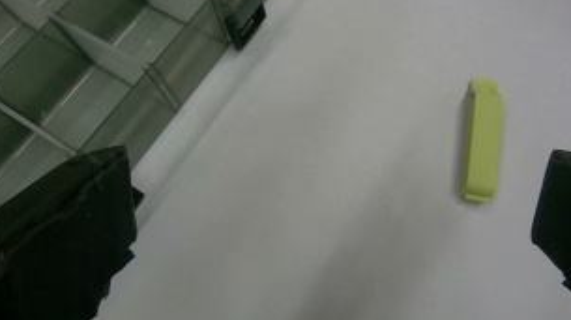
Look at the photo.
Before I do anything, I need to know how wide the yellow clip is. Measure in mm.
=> 14mm
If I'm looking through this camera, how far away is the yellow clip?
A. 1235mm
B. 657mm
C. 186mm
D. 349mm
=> C.
